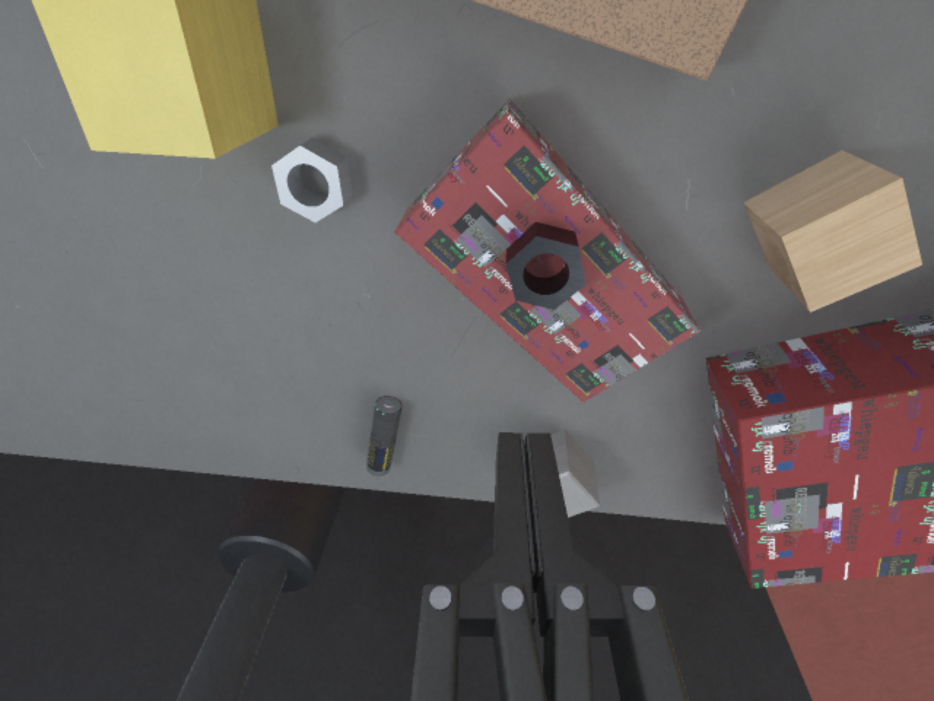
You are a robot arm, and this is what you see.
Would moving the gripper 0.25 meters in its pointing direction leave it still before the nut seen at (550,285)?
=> No.
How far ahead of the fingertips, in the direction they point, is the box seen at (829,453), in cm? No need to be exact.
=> The box seen at (829,453): 6 centimeters.
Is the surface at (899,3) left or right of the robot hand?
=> Right, judging by the image.
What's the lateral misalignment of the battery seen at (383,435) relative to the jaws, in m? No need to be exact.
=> 0.07 meters to the left or so.
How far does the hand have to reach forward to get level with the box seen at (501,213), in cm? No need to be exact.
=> 12 centimeters more.
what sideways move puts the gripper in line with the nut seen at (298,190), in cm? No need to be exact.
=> Around 10 centimeters to the left.
